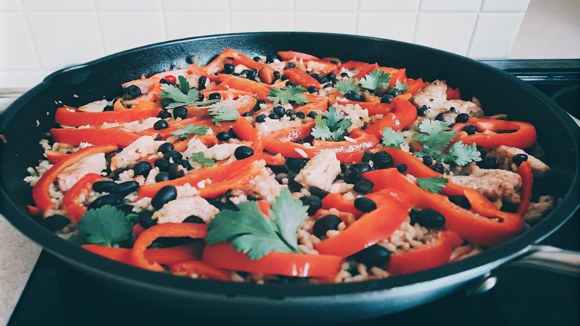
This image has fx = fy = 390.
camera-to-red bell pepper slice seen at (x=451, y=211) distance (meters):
0.173
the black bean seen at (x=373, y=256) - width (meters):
0.008
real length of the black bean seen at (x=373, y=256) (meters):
0.015
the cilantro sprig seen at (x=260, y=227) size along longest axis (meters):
0.040
